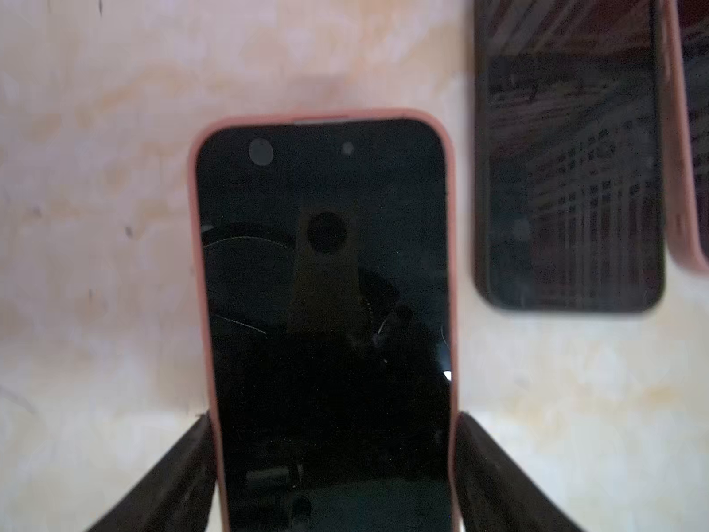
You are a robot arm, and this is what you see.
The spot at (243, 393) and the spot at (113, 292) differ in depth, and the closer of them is the spot at (243, 393).
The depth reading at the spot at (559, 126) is 13 cm.
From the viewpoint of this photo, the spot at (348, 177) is 8 cm away.
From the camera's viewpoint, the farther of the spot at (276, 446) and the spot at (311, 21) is the spot at (311, 21).
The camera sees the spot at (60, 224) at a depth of 13 cm.
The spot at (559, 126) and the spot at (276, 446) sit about 16 cm from each other.
